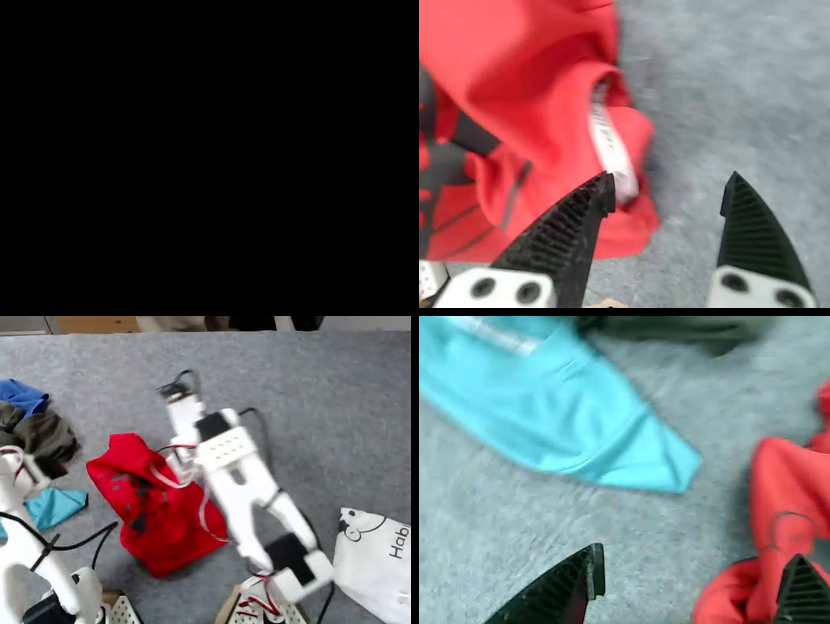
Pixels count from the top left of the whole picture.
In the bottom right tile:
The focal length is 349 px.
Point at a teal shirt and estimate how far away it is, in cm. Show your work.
Location: (558, 415)
Edges: (497, 449), (580, 342)
Apparent size = √((580 − 497)² + (449 − 342)²) = 135 px
Actual size ≈ 8.4 cm
Distance from the camera = focal length × actual size ÷ apparent size = 349 × 8.4 ÷ 135 = 21.7 cm
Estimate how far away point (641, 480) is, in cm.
23.4
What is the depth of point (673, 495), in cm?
25.2
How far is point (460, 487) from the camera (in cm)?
24.9
